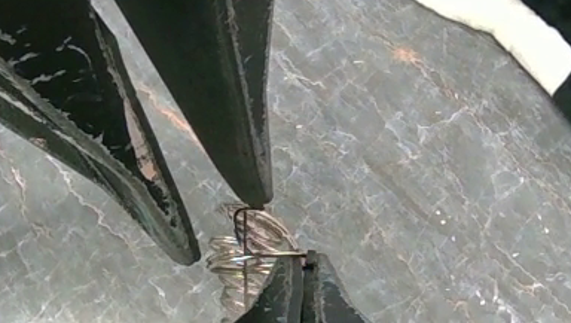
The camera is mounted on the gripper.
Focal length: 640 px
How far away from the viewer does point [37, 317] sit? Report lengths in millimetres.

392 millimetres, roughly.

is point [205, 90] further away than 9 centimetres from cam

Yes

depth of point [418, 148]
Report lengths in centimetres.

Roughly 46.6 centimetres.

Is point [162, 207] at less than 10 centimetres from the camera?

No

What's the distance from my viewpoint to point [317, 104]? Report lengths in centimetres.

About 47.0 centimetres.

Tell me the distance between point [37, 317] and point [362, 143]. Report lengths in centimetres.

About 24.3 centimetres apart.

